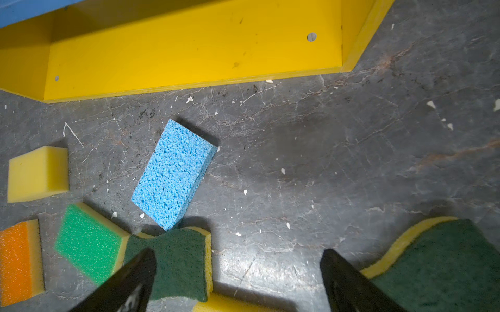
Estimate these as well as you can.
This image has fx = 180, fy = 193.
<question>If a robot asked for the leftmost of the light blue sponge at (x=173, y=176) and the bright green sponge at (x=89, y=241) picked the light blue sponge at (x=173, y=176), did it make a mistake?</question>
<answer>yes</answer>
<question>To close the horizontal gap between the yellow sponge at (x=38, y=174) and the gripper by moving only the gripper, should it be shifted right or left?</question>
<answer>left</answer>
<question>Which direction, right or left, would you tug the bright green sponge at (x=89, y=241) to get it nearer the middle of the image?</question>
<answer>right</answer>
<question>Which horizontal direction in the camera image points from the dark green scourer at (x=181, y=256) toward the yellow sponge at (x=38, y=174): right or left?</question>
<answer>left</answer>
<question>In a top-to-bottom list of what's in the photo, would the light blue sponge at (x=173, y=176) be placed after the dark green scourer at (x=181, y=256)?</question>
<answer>no</answer>
